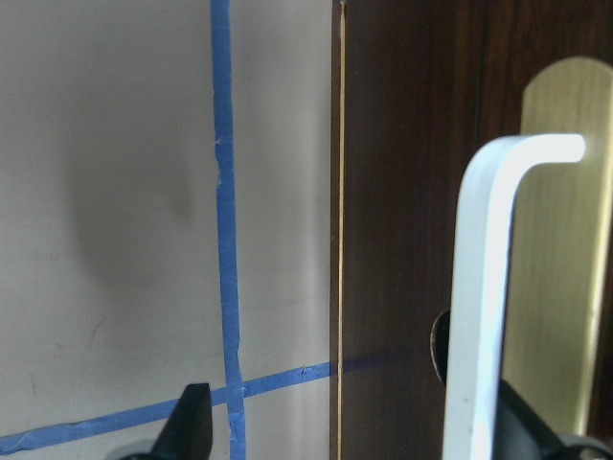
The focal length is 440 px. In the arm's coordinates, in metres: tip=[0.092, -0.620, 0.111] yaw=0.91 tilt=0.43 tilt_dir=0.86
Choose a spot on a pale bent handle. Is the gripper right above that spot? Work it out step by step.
Pale bent handle: pixel (476, 316)
Going straight down, the gripper lands at: (251, 307)
Error right in the image ≈ 0.015 m
Error up in the image ≈ 0.039 m, ignoring height (the point only appears below the landing spot because of the viewpoint)
Image right, in the arm's axes = (cos(yaw), sin(yaw)) = (cos(0.91), sin(0.91)) = (0.614, 0.790)
Image up, in the arm's axes = (-sin(yaw), cos(yaw)) = (-0.790, 0.614)
Move = error right × image right + error up × image up = 0.015 × (0.614, 0.790) + 0.039 × (-0.790, 0.614) = (-0.022, 0.036) m
Goal = tip + move = (0.092, -0.620) + (-0.022, 0.036) = (0.070, -0.584) m
Length of the move = √((-0.022)² + 0.036²) = 0.042 m
Lined up (within 0.02 m)? 0.042 ≥ 0.02, so no
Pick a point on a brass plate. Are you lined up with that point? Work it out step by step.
Brass plate: pixel (565, 240)
Going straight down, the gripper lands at: (251, 307)
Error right in the image ≈ 0.044 m
Error up in the image ≈ 0.058 m
Image right, in the arm's axes = (cos(yaw), sin(yaw)) = (cos(0.91), sin(0.91)) = (0.614, 0.790)
Image up, in the arm's axes = (-sin(yaw), cos(yaw)) = (-0.790, 0.614)
Move = error right × image right + error up × image up = 0.044 × (0.614, 0.790) + 0.058 × (-0.790, 0.614) = (-0.019, 0.070) m
Goal = tip + move = (0.092, -0.620) + (-0.019, 0.070) = (0.073, -0.550) m
Length of the move = √((-0.019)² + 0.070²) = 0.073 m
Lined up (within 0.02 m)? 0.073 ≥ 0.02, so no
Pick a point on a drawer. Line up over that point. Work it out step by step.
Drawer: pixel (402, 240)
Going straight down, the gripper lands at: (251, 307)
Error right in the image ≈ 0.053 m
Error up in the image ≈ 0.046 m
Image right, in the arm's axes = (cos(yaw), sin(yaw)) = (cos(0.91), sin(0.91)) = (0.614, 0.790)
Image up, in the arm's axes = (-sin(yaw), cos(yaw)) = (-0.790, 0.614)
Move = error right × image right + error up × image up = 0.053 × (0.614, 0.790) + 0.046 × (-0.790, 0.614) = (-0.004, 0.070) m
Goal = tip + move = (0.092, -0.620) + (-0.004, 0.070) = (0.088, -0.550) m
Length of the move = √((-0.004)² + 0.070²) = 0.070 m
Lined up before moving (within 0.02 m)? 0.070 ≥ 0.02, so no
